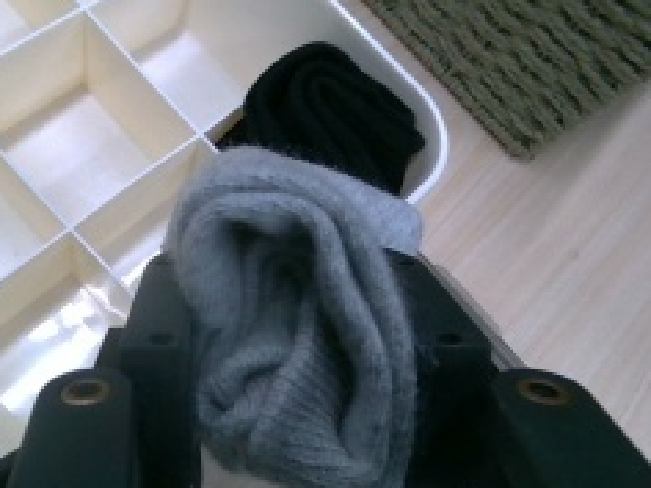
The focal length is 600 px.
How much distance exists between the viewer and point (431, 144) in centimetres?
21.1

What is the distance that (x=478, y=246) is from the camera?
0.987 feet

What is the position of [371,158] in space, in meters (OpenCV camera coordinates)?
(0.014, -0.029, 0.208)

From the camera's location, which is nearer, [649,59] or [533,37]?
[649,59]

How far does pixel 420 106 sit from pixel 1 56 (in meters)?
0.14

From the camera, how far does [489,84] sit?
31.0 centimetres

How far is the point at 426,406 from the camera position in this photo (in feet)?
0.26

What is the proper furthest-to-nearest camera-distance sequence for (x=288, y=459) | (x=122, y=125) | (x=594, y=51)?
1. (x=594, y=51)
2. (x=122, y=125)
3. (x=288, y=459)

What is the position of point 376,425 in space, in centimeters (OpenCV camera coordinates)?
(0.6, 2.4, 7.9)

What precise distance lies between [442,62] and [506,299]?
122 mm

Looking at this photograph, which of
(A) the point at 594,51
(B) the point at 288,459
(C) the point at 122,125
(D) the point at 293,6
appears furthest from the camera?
(A) the point at 594,51

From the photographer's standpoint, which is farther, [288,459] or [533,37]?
[533,37]

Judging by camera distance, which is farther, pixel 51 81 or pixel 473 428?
pixel 51 81

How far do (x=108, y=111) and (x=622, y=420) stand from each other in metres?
0.27

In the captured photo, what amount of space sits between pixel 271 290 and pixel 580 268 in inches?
10.51

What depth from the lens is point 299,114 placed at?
0.20m

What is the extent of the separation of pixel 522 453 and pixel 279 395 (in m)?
0.03

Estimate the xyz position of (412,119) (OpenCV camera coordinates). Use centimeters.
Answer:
(2.8, -4.2, 21.2)

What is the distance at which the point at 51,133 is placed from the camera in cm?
23.2

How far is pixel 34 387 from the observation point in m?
0.20

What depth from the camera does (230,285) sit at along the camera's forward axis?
87 millimetres

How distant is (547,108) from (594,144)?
0.07 m

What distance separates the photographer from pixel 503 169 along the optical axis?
0.32 meters
